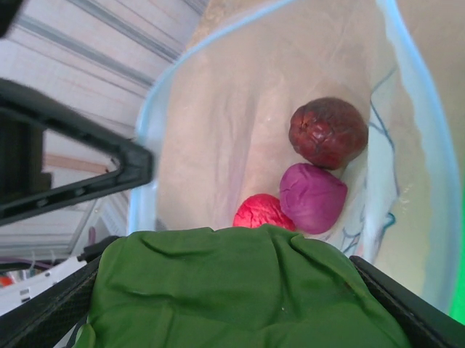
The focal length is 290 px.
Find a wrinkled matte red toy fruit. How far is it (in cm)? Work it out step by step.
Location: (328, 132)
Endpoints: (302, 106), (354, 158)
Span in pixels = √((354 − 302)² + (158 − 106)²) = 74 px
Physical span ≈ 7.5 cm
Distance from the camera = focal length × physical span ÷ span in pixels = 290 × 7.5 ÷ 74 = 29.4 cm
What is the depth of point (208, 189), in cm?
46.1
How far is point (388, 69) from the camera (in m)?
0.324
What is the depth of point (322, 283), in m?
0.075
